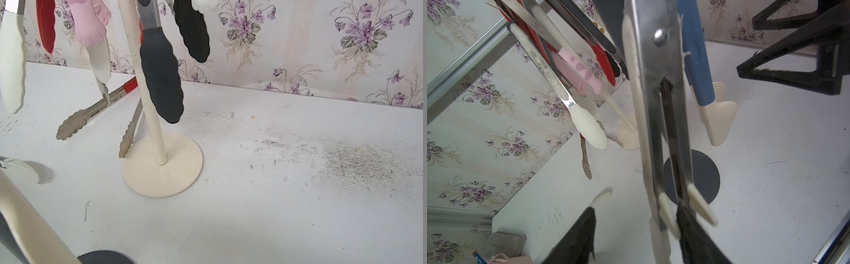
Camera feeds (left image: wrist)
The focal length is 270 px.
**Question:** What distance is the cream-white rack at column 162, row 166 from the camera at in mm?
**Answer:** 455 millimeters or so.

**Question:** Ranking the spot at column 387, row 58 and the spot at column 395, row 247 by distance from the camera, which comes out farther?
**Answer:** The spot at column 387, row 58 is further away.

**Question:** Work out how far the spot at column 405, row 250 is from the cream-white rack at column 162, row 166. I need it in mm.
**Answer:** About 336 millimeters.

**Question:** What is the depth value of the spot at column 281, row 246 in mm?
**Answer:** 366 millimeters or so.

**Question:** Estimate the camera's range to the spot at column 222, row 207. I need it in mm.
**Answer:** It's about 405 millimeters away.

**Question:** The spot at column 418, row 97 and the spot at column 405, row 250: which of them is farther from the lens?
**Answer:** The spot at column 418, row 97 is the farther one.

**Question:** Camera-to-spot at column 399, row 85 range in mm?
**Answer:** Estimated at 599 millimeters.

